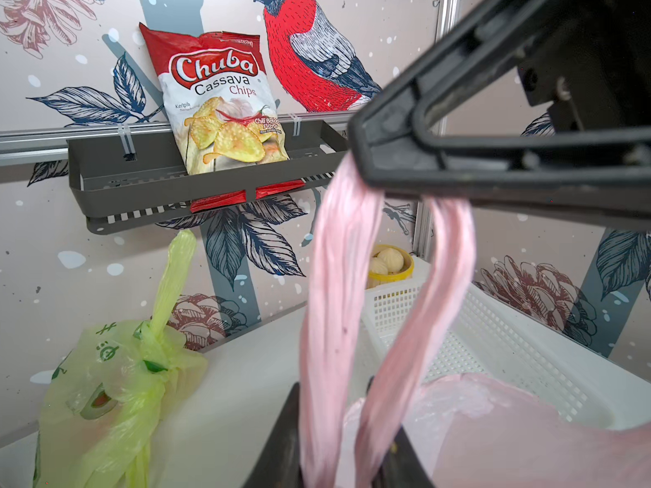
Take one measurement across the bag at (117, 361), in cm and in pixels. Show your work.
Physical span ≈ 15.8 cm
Edge pixels: (78, 342), (186, 396)
Span in pixels = √((186 − 78)² + (396 − 342)²) = 121 px
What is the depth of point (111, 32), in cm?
40.4
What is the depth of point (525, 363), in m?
0.473
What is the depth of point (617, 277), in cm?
57.4
